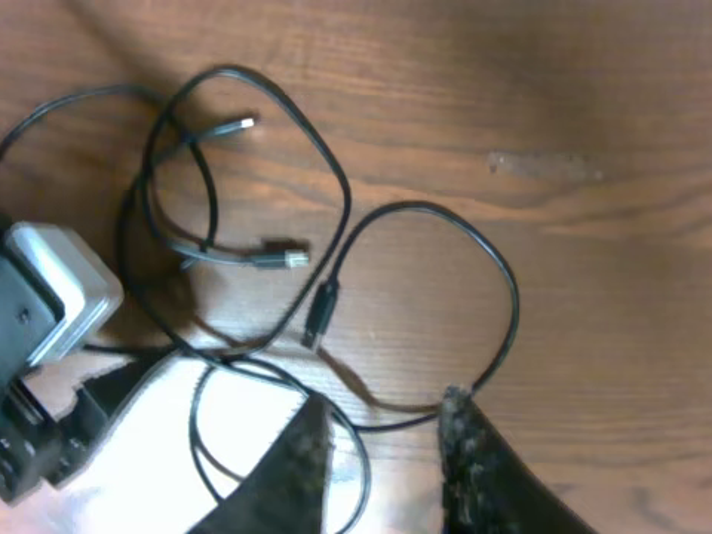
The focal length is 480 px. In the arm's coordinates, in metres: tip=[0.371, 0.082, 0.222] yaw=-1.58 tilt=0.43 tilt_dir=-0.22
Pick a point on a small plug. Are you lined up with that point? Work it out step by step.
Small plug: pixel (328, 291)
Where the gripper would land: (343, 314)
Error right in the image: about -0.010 m
Error up in the image: about 0.015 m
Image right, in the arm's axes = (cos(yaw), sin(yaw)) = (cos(-1.58), sin(-1.58)) = (-0.009, -1.000)
Image up, in the arm's axes = (-sin(yaw), cos(yaw)) = (1.000, -0.009)
Move = error right * image right + error up * image up = -0.010 * (-0.009, -1.000) + 0.015 * (1.000, -0.009) = (0.015, 0.010) m
Goal = tip + move = (0.371, 0.082) + (0.015, 0.010) = (0.386, 0.092) m
Distance to move = sqrt(0.015^2 + 0.010^2) = 0.018 m
Lined up (within 0.02 m)? 0.018 < 0.02, so yes
